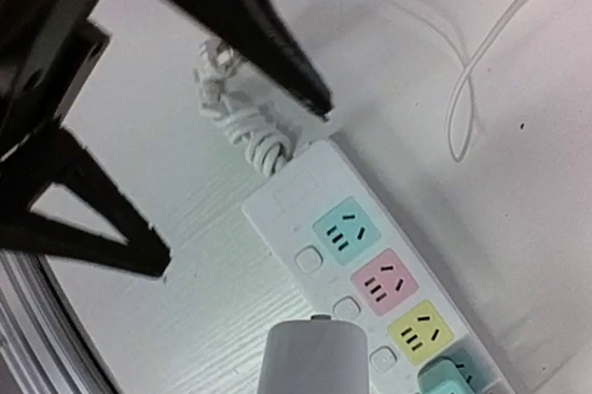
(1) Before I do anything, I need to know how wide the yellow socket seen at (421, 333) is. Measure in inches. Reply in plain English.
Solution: The true width of the yellow socket seen at (421, 333) is 1.4 inches.
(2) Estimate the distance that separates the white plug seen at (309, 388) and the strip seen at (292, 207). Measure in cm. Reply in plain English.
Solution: The actual distance between the white plug seen at (309, 388) and the strip seen at (292, 207) is close to 20.3 centimeters.
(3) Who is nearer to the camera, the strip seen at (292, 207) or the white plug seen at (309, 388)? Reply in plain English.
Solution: Of the strip seen at (292, 207) and the white plug seen at (309, 388), the camera is closer to the white plug.
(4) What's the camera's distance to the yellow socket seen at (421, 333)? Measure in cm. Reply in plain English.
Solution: Looking through the camera, the yellow socket seen at (421, 333) is about 27.2 centimeters away.
